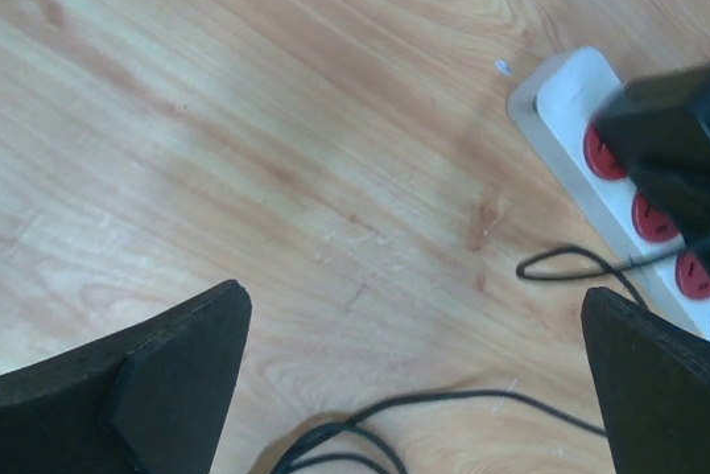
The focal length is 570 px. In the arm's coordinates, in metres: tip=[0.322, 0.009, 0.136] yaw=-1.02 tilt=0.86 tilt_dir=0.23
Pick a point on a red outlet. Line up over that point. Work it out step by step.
Red outlet: at (655, 229)
Going straight down, the gripper lands at: (326, 241)
Gap right in the picture ≈ 0.165 m
Gap up in the picture ≈ 0.008 m
Picture right, in the arm's axes = (cos(yaw), sin(yaw)) = (cos(-1.02), sin(-1.02)) = (0.523, -0.852)
Picture up, in the arm's axes = (-sin(yaw), cos(yaw)) = (0.852, 0.523)
Move = gap right × picture right + gap up × picture up = 0.165 × (0.523, -0.852) + 0.008 × (0.852, 0.523) = (0.093, -0.136) m
Target = tip + move = (0.322, 0.009) + (0.093, -0.136) = (0.415, -0.127) m
Length of the move = √(0.093² + (-0.136)²) = 0.165 m
Lined up to begin with (within 0.02 m)? 0.165 ≥ 0.02, so no
